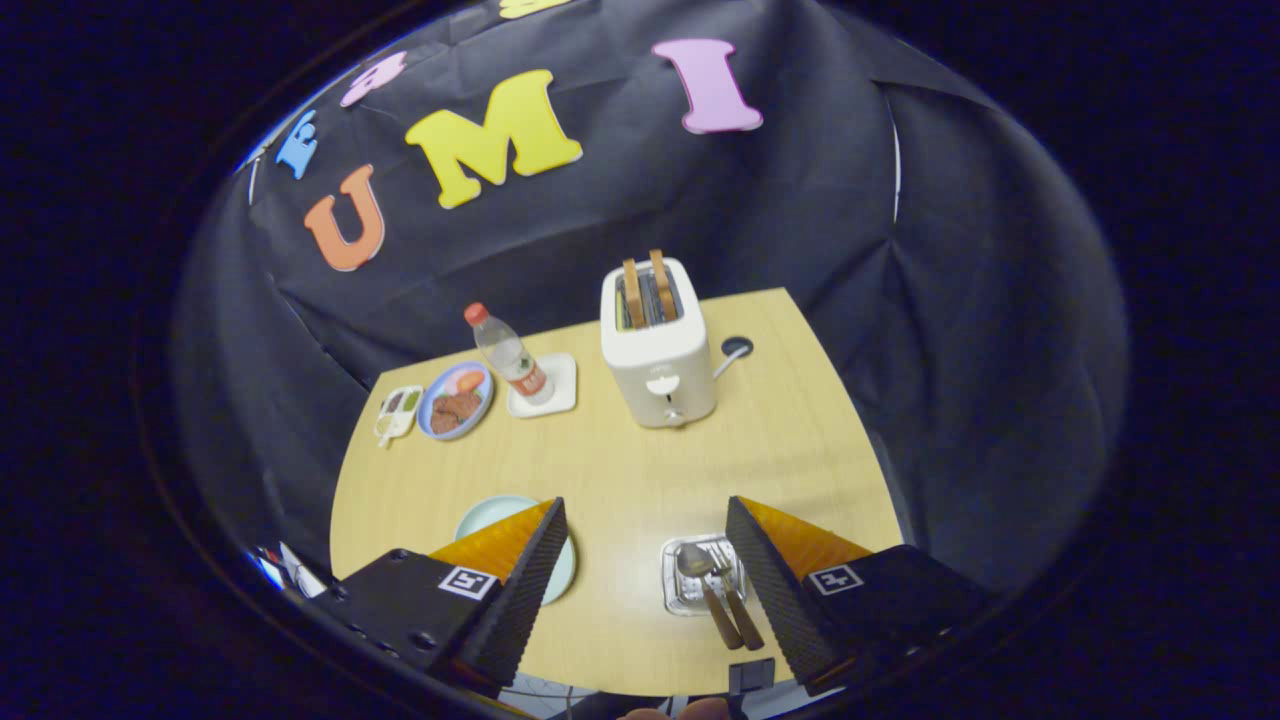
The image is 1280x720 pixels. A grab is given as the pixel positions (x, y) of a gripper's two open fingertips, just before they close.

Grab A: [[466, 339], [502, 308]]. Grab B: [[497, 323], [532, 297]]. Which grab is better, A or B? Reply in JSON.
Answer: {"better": "A", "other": "misses"}

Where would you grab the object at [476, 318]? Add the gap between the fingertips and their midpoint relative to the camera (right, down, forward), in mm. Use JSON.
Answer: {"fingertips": [[463, 338], [504, 309]], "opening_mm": 74, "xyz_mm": [-228, -68, 398]}

